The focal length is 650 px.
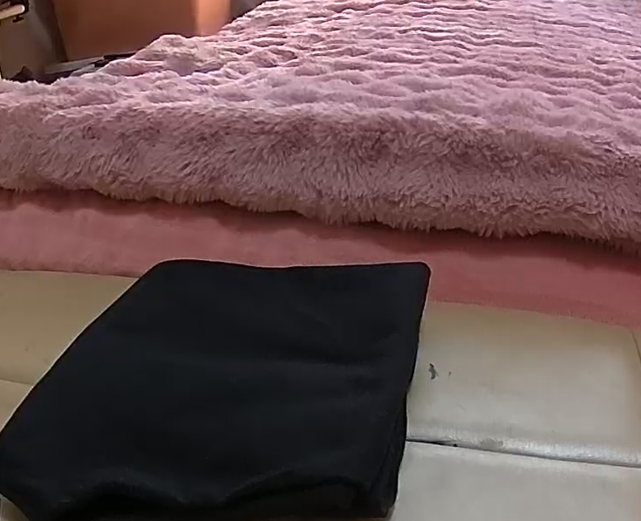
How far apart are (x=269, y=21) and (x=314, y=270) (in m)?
1.235

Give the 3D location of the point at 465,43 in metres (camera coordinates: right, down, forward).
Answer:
(0.259, -0.410, 1.138)

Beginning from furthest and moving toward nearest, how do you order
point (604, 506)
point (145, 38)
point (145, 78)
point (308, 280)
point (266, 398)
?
point (145, 38) → point (145, 78) → point (308, 280) → point (266, 398) → point (604, 506)

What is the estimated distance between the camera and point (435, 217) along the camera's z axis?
21.79 inches

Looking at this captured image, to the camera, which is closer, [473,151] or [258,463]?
[258,463]

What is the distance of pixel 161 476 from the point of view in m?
0.330

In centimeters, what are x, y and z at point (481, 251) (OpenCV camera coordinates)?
(13.7, -1.0, 54.7)

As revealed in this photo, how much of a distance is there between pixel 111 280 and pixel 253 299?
0.644ft

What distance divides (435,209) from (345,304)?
6.04 inches

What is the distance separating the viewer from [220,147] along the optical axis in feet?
1.997

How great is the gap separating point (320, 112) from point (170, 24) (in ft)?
5.170

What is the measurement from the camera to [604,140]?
1.754ft

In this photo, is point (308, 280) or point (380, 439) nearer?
point (380, 439)

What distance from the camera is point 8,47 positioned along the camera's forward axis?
181.4cm

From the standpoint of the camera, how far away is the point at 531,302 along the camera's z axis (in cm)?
50.4

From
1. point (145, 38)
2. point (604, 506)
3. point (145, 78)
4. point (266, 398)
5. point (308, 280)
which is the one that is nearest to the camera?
point (604, 506)

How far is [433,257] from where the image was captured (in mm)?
552

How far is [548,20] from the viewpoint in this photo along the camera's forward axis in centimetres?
142.0

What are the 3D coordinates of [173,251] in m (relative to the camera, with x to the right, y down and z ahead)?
(-0.138, -0.011, 0.606)

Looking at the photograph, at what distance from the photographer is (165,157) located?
0.622 m

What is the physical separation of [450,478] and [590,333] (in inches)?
7.35

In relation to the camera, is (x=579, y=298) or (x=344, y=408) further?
(x=579, y=298)

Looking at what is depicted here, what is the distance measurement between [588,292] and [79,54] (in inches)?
79.23
